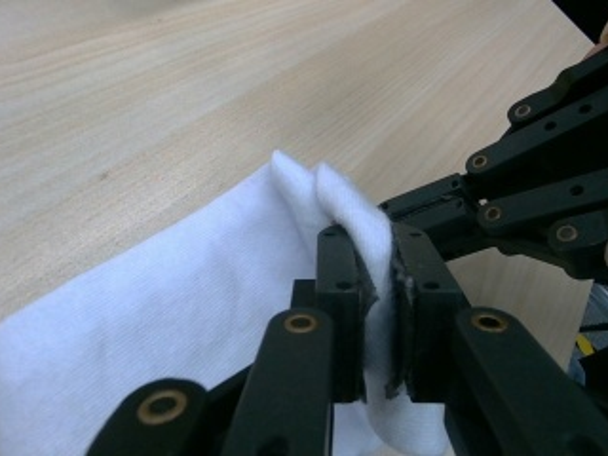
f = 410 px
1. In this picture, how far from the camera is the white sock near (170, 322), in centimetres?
10.9 centimetres
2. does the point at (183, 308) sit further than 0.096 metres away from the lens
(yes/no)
yes
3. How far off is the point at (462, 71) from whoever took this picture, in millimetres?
252 millimetres
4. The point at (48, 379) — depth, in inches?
4.4 inches
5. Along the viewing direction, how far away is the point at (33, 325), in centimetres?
11.6 centimetres
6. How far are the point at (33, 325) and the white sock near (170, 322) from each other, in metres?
0.039 metres
